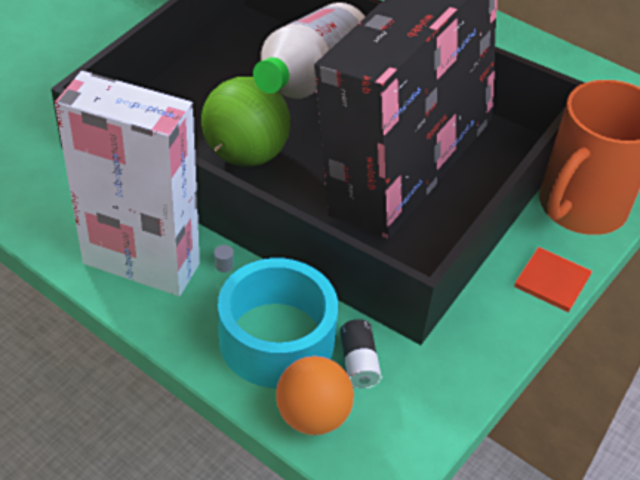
The point at (12,85) from the box at (408,92), distance? Roughly is fine.
17 inches
How far does the point at (300,31) lie from the point of view of this shot? Roughly is fine.
36 inches
Guess how far the box at (408,92) is from the lens. Roughly is fine.
33 inches
What distance separates the bottle at (302,49) from the camera? Roughly is fine.
36 inches
Could you estimate how far the ball at (314,396) is from the camera? Roughly is fine.
29 inches
I'm checking: the point at (137,165) further than 70 inches from the camera? True or false?
false
I want to know how far the point at (356,137) is from the camera. Roughly is fine.
33 inches
